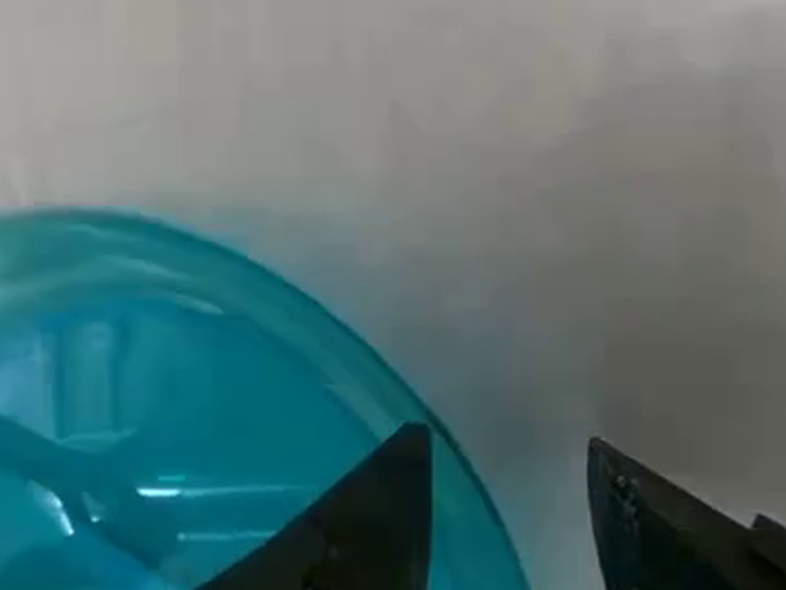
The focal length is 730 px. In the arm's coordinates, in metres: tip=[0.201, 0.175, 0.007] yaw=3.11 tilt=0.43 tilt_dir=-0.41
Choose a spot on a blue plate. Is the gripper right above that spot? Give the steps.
Blue plate: pixel (190, 392)
Where the gripper would land: (508, 438)
Offset right in the image ≈ -0.061 m
Offset up in the image ≈ 0.001 m
Image right, in the arm's axes = (cos(yaw), sin(yaw)) = (cos(3.11), sin(3.11)) = (-1.000, 0.032)
Image up, in the arm's axes = (-sin(yaw), cos(yaw)) = (-0.032, -1.000)
Move = offset right * image right + offset up * image up = -0.061 * (-1.000, 0.032) + 0.001 * (-0.032, -1.000) = (0.061, -0.003) m
Target = tip + move = (0.201, 0.175) + (0.061, -0.003) = (0.262, 0.172) m
Length of the move = sqrt(0.061^2 + (-0.003)^2) = 0.061 m
Lined up (within 0.02 m)? 0.061 >= 0.02, so no
